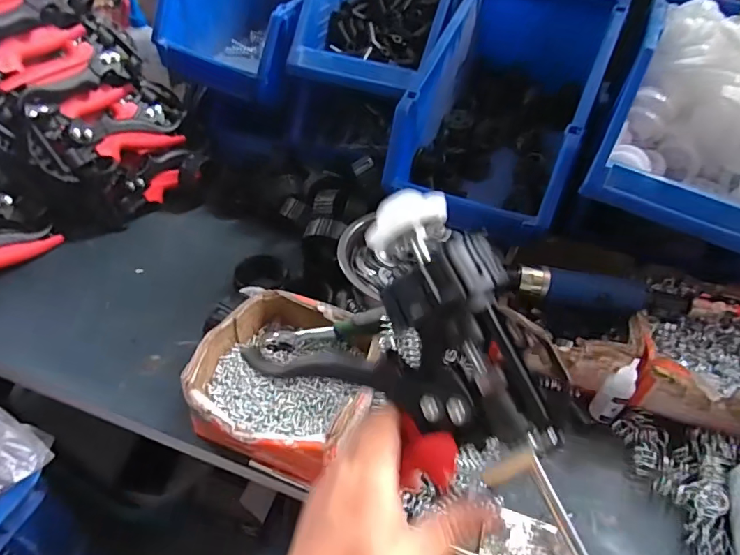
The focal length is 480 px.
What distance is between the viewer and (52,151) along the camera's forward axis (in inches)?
23.29

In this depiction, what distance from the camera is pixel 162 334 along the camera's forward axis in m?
0.530

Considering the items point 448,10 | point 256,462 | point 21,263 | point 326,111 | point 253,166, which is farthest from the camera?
point 326,111

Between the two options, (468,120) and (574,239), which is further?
(468,120)

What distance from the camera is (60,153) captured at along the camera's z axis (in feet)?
1.964

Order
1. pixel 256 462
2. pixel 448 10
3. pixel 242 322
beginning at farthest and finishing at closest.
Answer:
pixel 448 10 → pixel 242 322 → pixel 256 462

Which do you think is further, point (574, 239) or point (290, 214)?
point (290, 214)

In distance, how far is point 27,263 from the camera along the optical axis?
589mm

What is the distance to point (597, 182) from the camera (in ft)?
1.562

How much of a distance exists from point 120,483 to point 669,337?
29.63 inches

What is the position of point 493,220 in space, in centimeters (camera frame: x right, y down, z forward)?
(14.1, -6.4, 55.3)

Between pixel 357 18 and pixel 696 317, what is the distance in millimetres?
625

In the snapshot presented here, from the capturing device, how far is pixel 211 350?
42.8 cm

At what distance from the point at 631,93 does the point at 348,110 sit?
0.458 meters

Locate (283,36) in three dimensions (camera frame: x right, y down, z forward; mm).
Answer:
(-124, -339, 680)

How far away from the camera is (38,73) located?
601 millimetres

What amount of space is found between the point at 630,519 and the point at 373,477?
29.8 cm

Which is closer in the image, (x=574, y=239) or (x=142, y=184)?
(x=574, y=239)

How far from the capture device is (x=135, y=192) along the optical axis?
65.8cm

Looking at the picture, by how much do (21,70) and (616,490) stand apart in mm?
816

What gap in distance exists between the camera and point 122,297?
56.3cm

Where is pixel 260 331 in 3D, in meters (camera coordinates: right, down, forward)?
(-0.114, 0.057, 0.489)

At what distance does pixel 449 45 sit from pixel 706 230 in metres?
0.366
